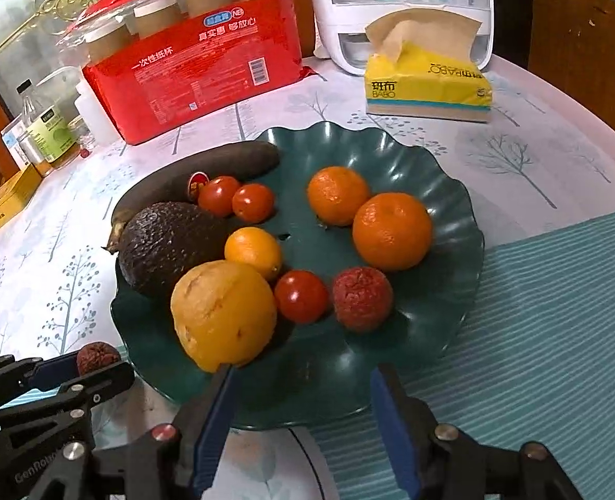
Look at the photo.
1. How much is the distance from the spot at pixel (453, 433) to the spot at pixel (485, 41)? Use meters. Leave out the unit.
0.512
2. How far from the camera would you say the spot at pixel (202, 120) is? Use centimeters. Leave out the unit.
40.0
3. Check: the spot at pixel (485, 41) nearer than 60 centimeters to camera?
Yes.
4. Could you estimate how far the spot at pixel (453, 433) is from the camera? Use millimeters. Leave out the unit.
68
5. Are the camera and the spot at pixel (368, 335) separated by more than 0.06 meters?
Yes.
